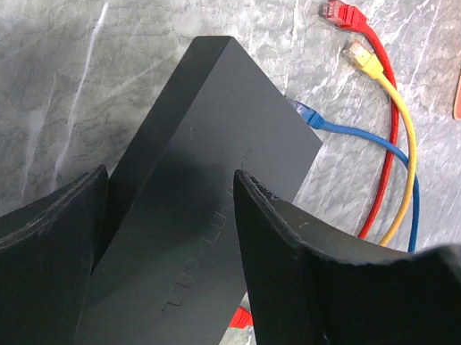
**In the real world, how wide is the red plug at column 339, row 12 (cm)? Just the number.**
1.4

**The red plug at column 339, row 12 — depth (cm)? Just the number.**
22.0

